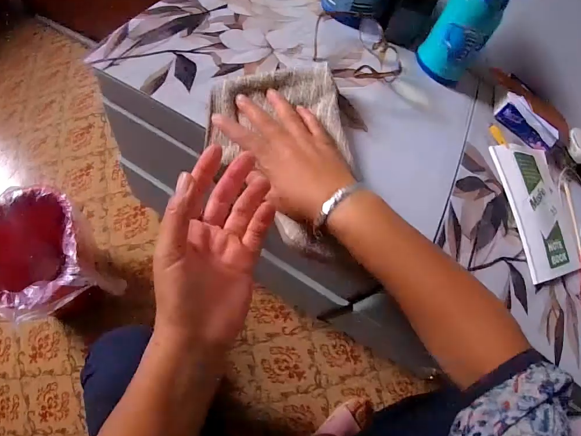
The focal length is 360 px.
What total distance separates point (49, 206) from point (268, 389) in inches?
23.61

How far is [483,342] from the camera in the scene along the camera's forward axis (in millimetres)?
258

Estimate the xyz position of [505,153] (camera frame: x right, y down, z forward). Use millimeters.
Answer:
(320, -97, 457)

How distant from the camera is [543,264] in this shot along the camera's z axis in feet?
1.309

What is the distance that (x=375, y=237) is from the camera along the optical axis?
0.296 m

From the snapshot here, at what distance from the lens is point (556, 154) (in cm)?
52.5

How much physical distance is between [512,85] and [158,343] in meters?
0.638

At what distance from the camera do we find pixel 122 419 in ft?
0.756

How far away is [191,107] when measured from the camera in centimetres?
38.0

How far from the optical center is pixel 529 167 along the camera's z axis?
0.465m

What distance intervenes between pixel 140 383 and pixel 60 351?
60.6 centimetres

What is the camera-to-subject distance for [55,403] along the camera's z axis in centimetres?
59.9

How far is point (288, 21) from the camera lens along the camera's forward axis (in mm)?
483

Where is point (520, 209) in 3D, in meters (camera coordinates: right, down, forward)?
(0.325, -0.016, 0.429)

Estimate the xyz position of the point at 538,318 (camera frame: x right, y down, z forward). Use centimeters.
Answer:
(33.6, 12.9, 38.3)
